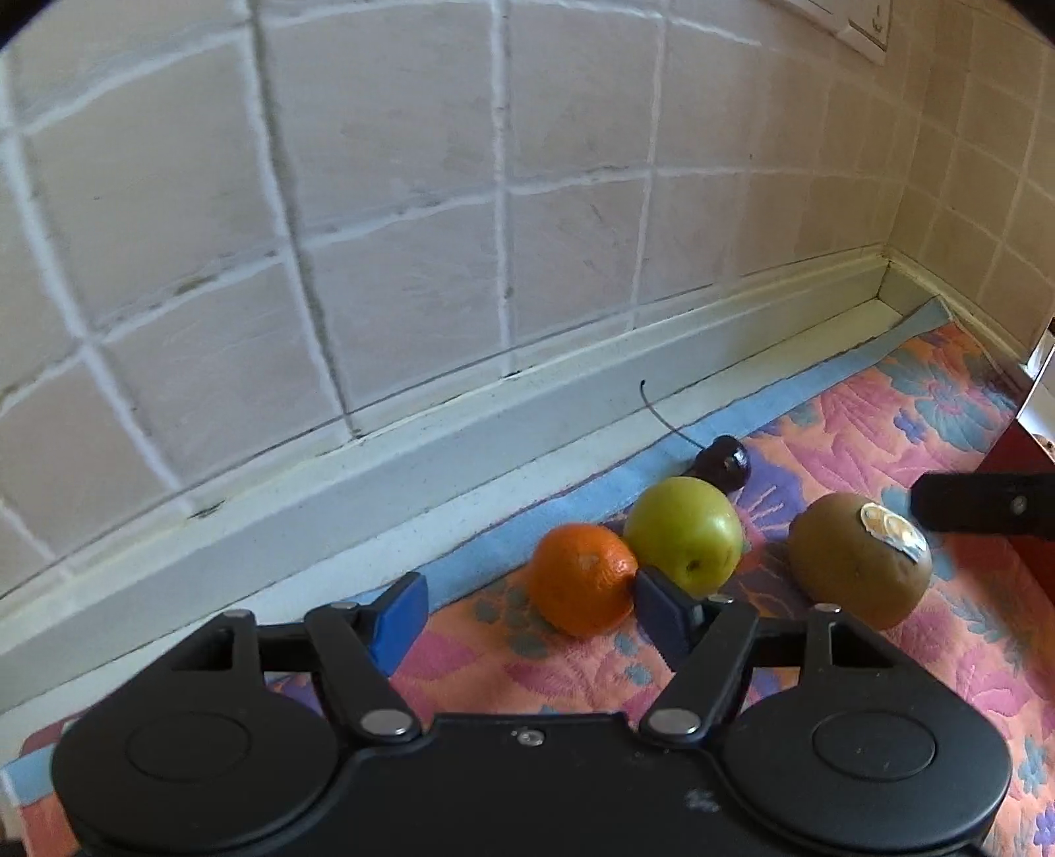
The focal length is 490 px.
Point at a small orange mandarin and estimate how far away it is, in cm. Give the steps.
Pixel: (580, 569)
Endpoints: (574, 635), (587, 524)
Size in pixels = √((587 - 574)² + (635 - 524)²) = 112 px
Physical size ≈ 4.0 cm
Depth = focal length · physical size / size in pixels = 490 · 4.0 / 112 = 17.5 cm
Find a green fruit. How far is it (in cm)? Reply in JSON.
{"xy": [683, 528], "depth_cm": 16.8}
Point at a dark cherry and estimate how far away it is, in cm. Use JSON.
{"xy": [723, 465], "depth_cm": 21.5}
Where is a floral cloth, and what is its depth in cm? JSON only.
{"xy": [932, 406], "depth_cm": 27.0}
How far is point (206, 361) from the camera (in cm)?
13.7
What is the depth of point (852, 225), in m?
0.316
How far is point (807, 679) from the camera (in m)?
0.062
